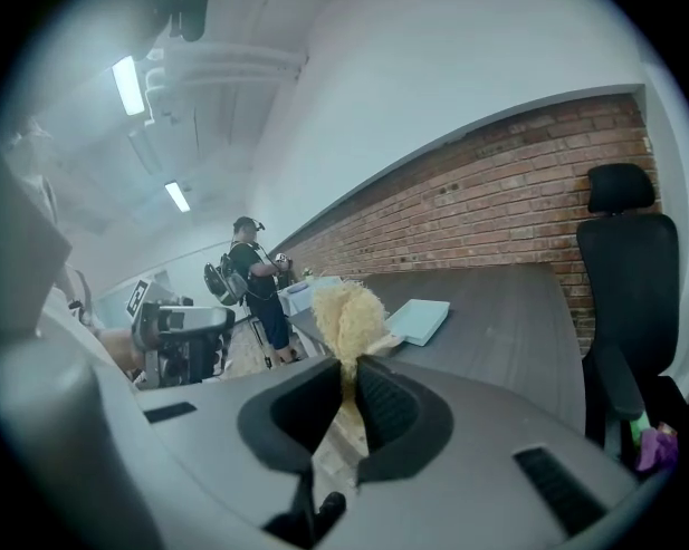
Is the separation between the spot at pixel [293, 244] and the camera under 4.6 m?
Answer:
Yes
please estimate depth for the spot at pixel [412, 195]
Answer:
0.91 m
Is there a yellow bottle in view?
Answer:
No
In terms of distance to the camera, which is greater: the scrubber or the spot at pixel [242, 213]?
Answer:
The spot at pixel [242, 213]
